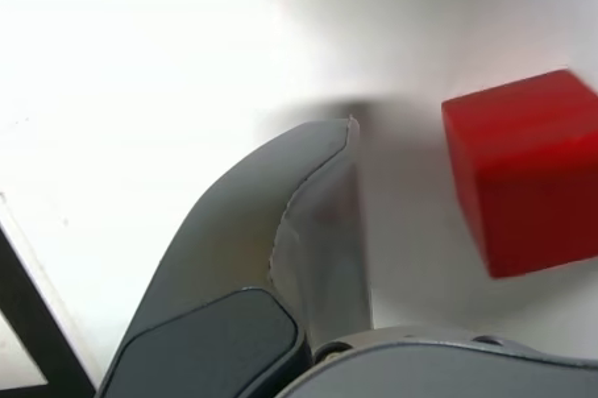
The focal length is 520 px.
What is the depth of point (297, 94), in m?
0.157
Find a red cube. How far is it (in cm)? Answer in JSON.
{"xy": [539, 148], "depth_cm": 12.8}
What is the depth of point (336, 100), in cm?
15.8
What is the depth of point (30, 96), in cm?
15.2
